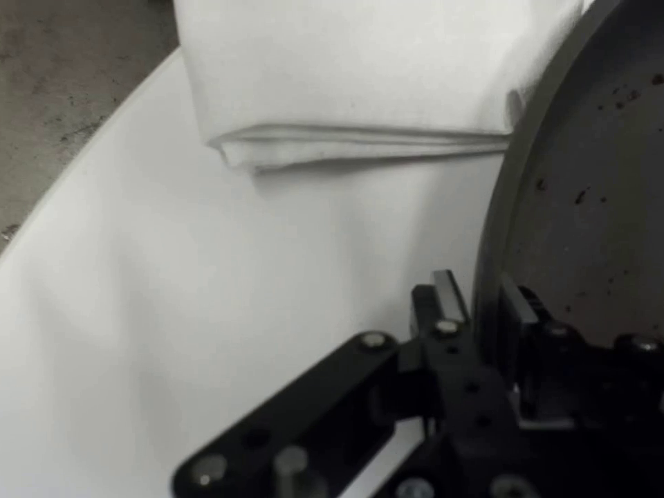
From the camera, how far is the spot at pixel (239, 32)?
About 0.174 m.
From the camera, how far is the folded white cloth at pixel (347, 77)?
About 0.178 m.
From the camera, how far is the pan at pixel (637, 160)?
About 0.189 m.
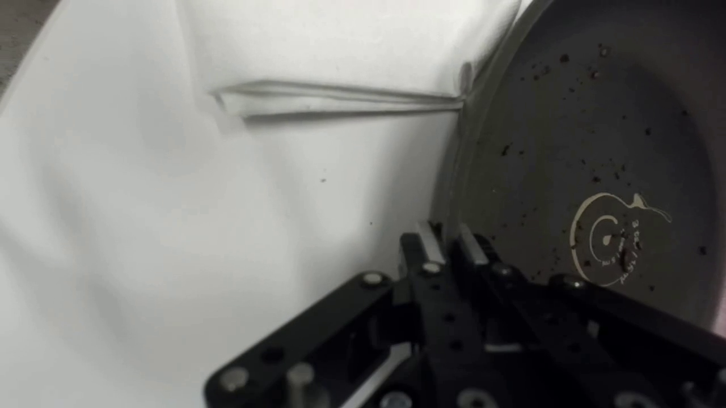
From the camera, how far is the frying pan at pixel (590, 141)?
About 0.219 m.
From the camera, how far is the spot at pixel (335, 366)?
About 0.099 m.
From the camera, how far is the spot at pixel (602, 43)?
About 0.210 m.
